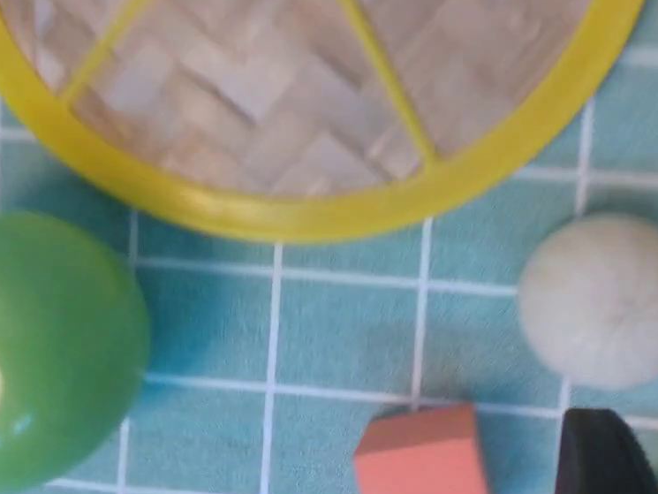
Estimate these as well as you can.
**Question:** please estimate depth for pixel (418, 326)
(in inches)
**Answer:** Estimated at 10.1in.

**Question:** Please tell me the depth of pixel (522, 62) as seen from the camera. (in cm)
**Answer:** That's 23.0cm.

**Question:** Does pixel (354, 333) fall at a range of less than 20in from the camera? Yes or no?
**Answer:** Yes.

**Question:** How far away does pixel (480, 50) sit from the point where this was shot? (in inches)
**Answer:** That's 9.1in.

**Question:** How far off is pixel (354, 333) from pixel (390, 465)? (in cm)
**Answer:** Close to 5.0cm.

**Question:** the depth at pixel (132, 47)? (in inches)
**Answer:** It's about 9.3in away.

